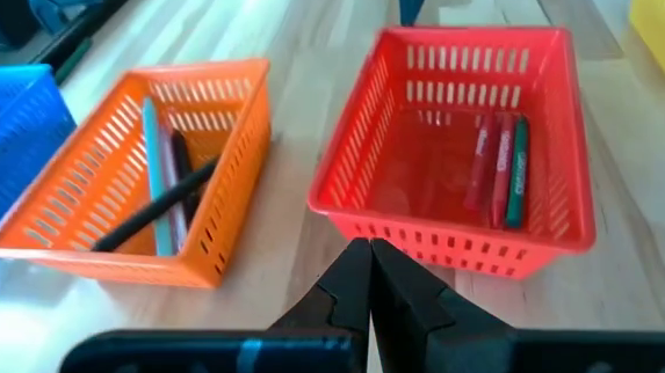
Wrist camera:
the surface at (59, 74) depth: 402 millimeters
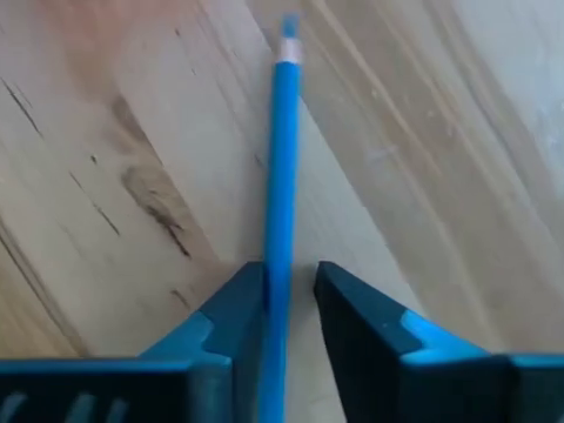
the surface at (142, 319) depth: 103 millimeters
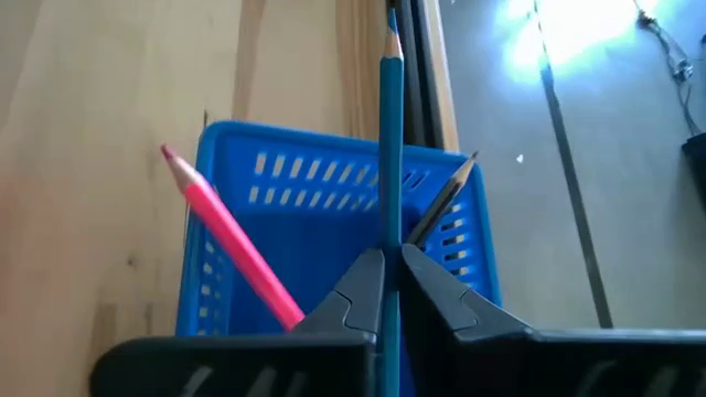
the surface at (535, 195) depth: 1450 millimeters
